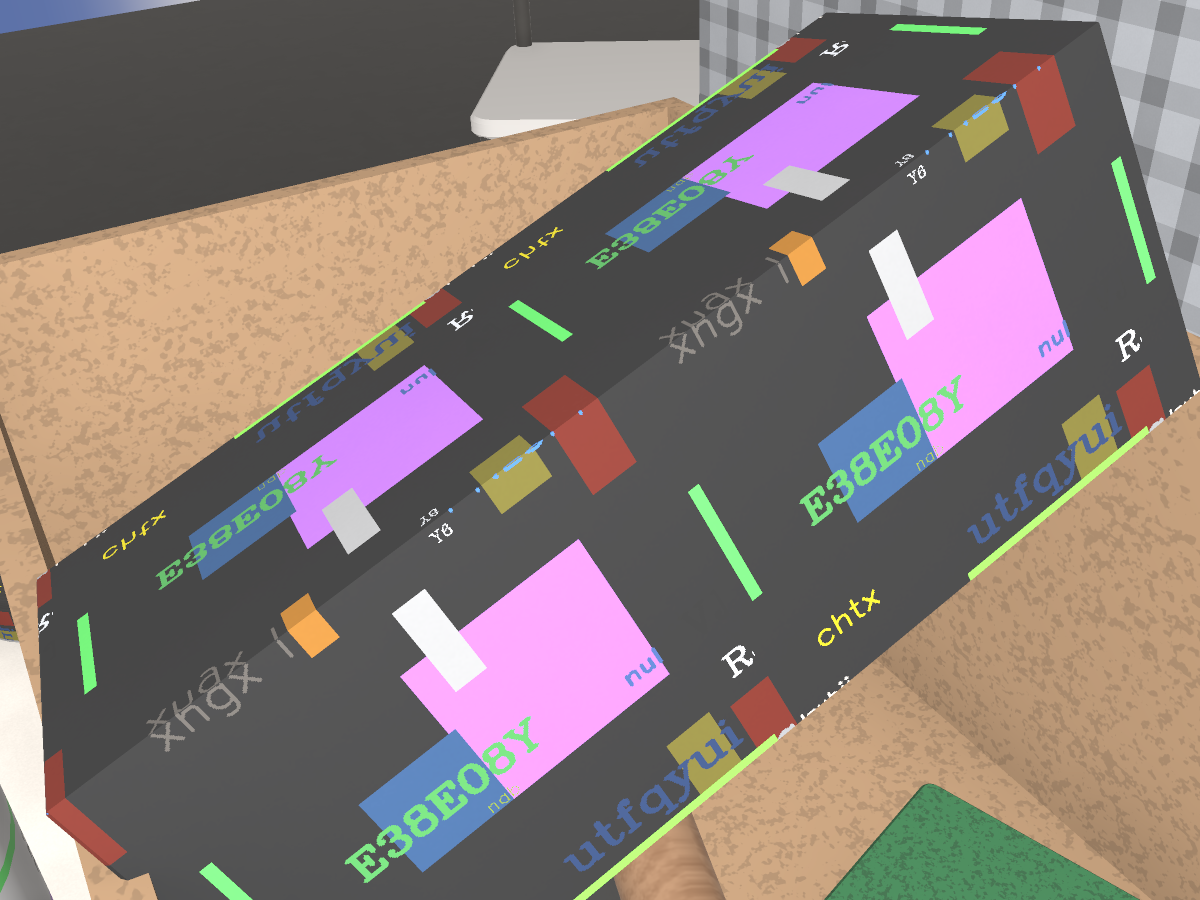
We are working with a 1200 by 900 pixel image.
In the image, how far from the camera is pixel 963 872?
32.7 cm

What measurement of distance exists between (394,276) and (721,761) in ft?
0.835

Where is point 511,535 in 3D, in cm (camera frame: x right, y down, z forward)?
(-1.3, 1.3, 18.2)

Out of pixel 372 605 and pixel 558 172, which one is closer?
pixel 372 605

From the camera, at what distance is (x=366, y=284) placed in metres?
0.418

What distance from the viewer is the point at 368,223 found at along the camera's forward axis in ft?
1.338

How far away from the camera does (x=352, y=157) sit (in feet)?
9.936

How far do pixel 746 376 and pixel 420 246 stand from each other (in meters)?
0.254

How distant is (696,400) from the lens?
0.188m

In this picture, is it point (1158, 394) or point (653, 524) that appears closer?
point (653, 524)

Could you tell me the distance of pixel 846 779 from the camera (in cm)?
39.7

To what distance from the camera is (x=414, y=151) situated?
9.994ft

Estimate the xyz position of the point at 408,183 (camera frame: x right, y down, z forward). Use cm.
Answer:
(-6.4, -8.9, 40.9)

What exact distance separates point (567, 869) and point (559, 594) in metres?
0.052

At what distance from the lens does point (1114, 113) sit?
203mm

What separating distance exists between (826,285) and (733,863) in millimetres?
236

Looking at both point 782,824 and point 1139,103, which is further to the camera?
point 1139,103
